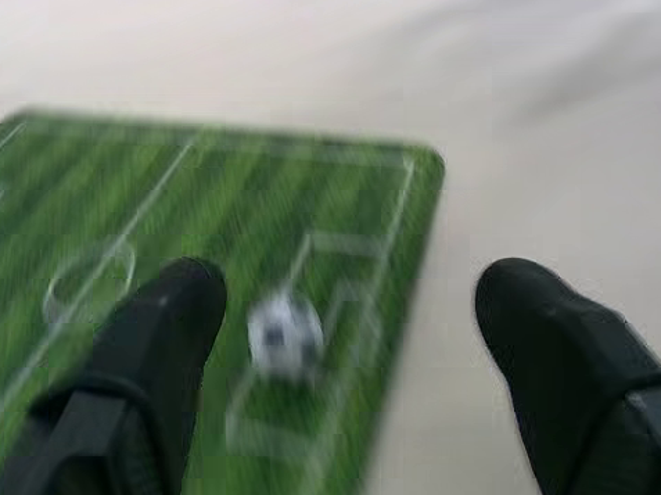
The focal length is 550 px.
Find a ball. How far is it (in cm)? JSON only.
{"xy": [284, 333], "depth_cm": 16.8}
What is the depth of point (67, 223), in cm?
24.4
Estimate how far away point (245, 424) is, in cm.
15.9
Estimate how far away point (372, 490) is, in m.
0.141
